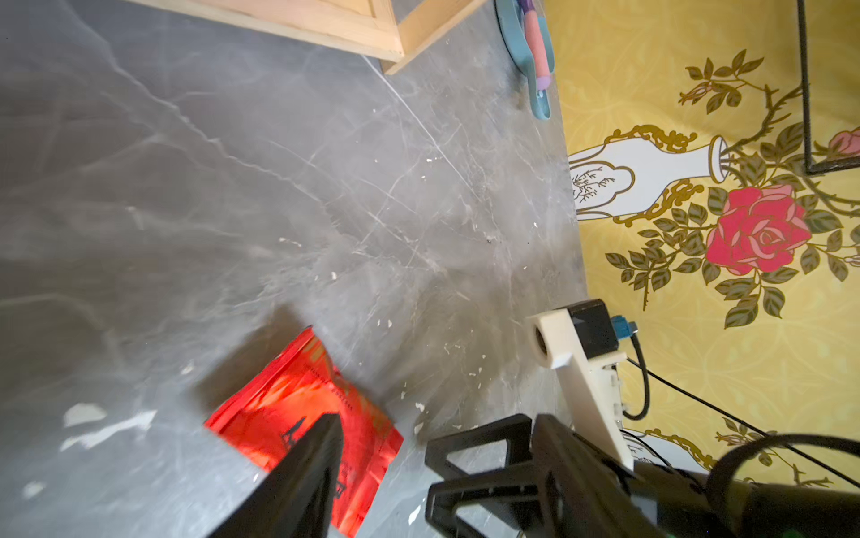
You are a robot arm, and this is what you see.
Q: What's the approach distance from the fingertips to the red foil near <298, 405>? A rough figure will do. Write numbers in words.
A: forty-one millimetres
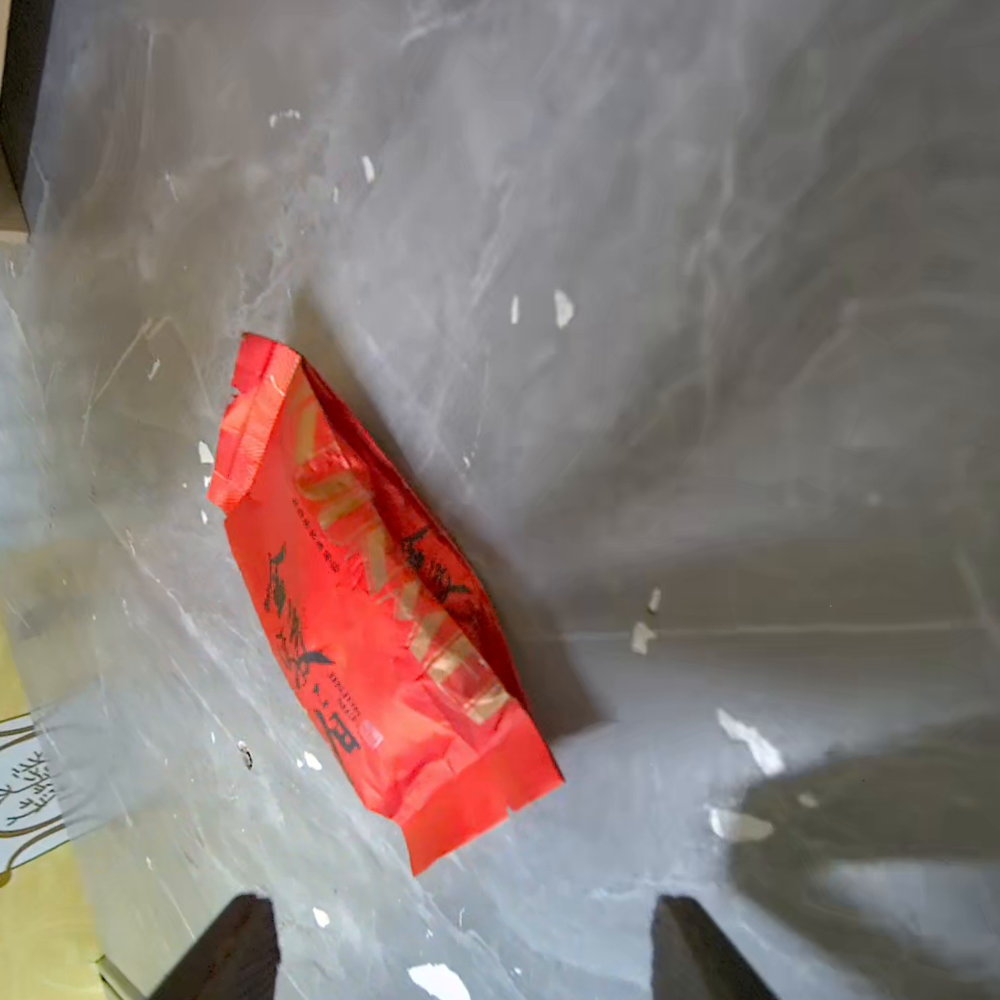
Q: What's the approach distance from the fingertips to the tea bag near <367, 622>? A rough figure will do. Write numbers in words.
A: forty-seven millimetres
